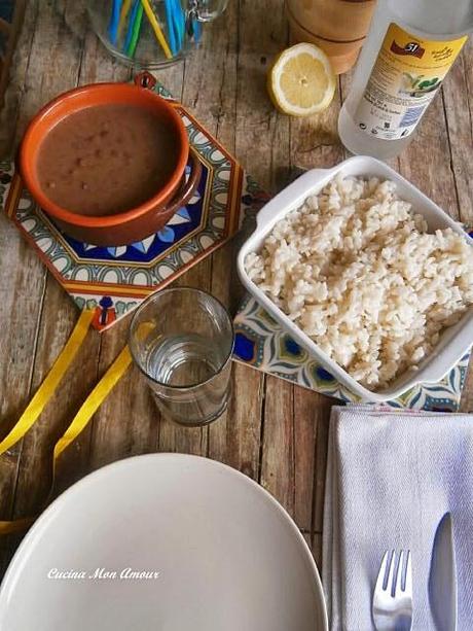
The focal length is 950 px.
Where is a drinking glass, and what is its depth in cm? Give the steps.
Position in the image: (184, 353)
Endpoints: (171, 289), (199, 424)
Size in the image = √((199 − 171)² + (424 − 289)²) = 138 px
Real size ≈ 10.7 cm
Distance = focal length × real size / size in the image = 950 × 10.7 / 138 = 73.7 cm
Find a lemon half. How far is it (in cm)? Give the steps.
Position in the image: (301, 80)
Endpoints: (296, 115), (306, 43)
Size in the image = √((306 − 296)² + (115 − 43)²) = 73 px
Real size ≈ 6.4 cm
Distance = focal length × real size / size in the image = 950 × 6.4 / 73 = 83.3 cm
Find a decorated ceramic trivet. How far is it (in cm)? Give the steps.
Position in the image: (312, 375)
Endpoints: (235, 338), (458, 404)
Size in the image = √((458 − 235)² + (404 − 338)²) = 233 px
Real size ≈ 18.5 cm
Distance = focal length × real size / size in the image = 950 × 18.5 / 233 = 75.4 cm
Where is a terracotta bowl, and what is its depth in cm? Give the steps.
Position in the image: (130, 217)
Endpoints: (60, 96), (160, 228)
Size in the image = √((160 − 60)² + (228 − 96)²) = 166 px
Real size ≈ 13.2 cm
Distance = focal length × real size / size in the image = 950 × 13.2 / 166 = 75.5 cm
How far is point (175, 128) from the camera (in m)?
0.771
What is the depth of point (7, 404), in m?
0.751
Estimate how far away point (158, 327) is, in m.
0.743
